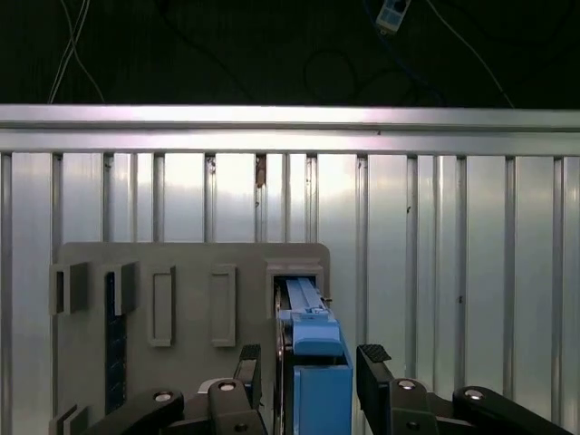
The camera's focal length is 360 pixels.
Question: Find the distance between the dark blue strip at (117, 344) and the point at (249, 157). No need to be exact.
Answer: 7 inches

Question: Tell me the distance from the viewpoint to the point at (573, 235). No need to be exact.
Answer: 11 inches

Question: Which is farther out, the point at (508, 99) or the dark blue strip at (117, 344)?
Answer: the point at (508, 99)

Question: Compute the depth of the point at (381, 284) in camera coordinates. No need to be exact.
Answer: 11 inches

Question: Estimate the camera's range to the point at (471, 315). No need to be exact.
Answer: 11 inches

